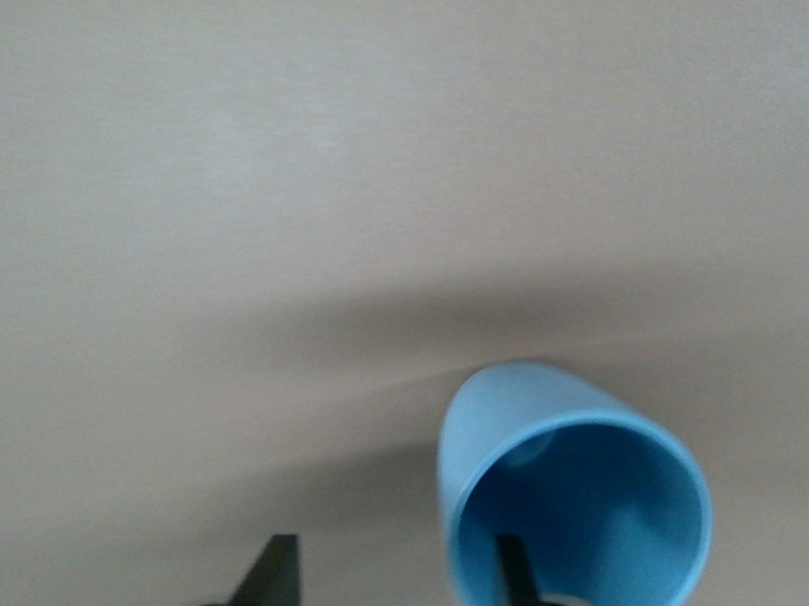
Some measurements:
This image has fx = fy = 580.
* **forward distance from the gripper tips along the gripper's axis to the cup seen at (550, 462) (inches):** 3.5
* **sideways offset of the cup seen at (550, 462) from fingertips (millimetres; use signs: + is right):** +62
